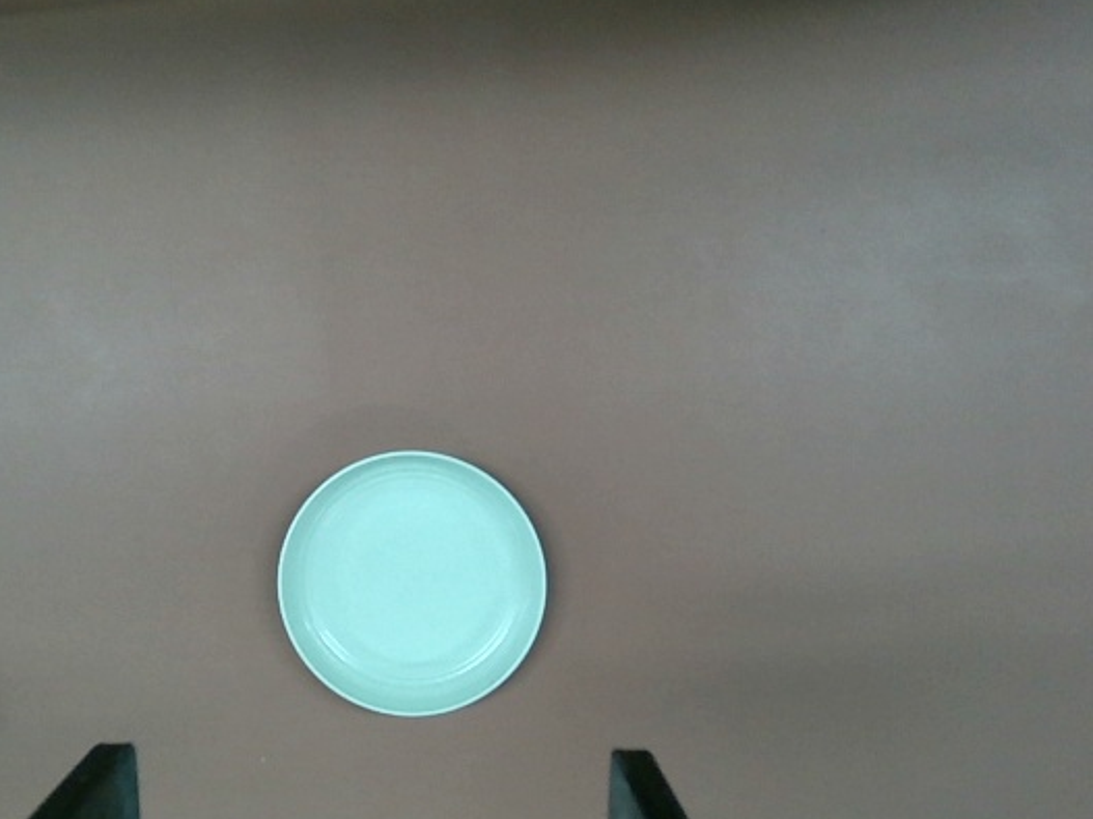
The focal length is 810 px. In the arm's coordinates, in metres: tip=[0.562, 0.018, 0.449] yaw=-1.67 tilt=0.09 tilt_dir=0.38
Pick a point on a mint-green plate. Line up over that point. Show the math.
Mint-green plate: pixel (413, 560)
Where the gripper would land: (439, 533)
Gap right in the image ≈ -0.019 m
Gap up in the image ≈ -0.021 m
Image right, in the arm's axes = (cos(yaw), sin(yaw)) = (cos(-1.67), sin(-1.67)) = (-0.099, -0.995)
Image up, in the arm's axes = (-sin(yaw), cos(yaw)) = (0.995, -0.099)
Move = gap right · image right + gap up · image up = -0.019 · (-0.099, -0.995) + (-0.021) · (0.995, -0.099) = (-0.019, 0.021) m
New position = tip + move = (0.562, 0.018) + (-0.019, 0.021) = (0.543, 0.039) m
Length of the move = √((-0.019)² + 0.021²) = 0.028 m
Lined up to begin with (within 0.02 m)? 0.028 ≥ 0.02, so no
